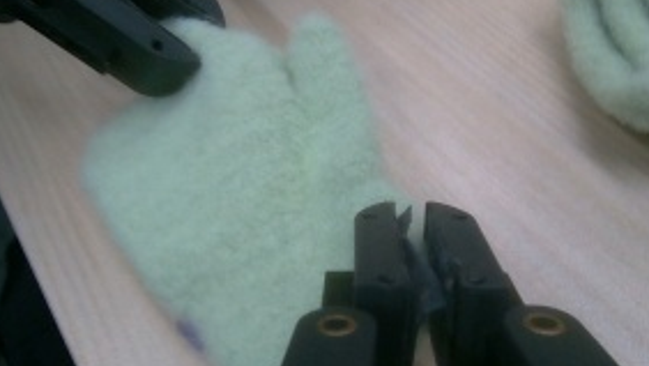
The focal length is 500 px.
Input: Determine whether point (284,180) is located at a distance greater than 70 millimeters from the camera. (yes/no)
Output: yes
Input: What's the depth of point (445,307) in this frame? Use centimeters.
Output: 7.7 centimeters
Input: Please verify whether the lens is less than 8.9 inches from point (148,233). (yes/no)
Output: yes
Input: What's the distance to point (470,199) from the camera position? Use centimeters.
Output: 13.0 centimeters
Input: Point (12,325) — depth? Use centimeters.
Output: 23.8 centimeters
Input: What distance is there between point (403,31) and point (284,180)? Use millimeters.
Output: 81 millimeters
